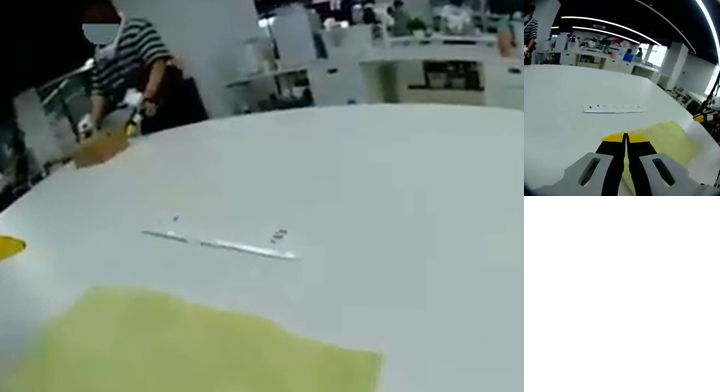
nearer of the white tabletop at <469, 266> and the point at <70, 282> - the white tabletop at <469, 266>
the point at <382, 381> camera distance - 0.187 m
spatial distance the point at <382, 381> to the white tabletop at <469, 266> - 0.140 m
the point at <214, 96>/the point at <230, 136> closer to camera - the point at <230, 136>
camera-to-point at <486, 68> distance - 1.521 m
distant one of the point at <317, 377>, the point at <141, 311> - the point at <141, 311>
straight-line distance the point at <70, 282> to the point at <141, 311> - 0.212 m
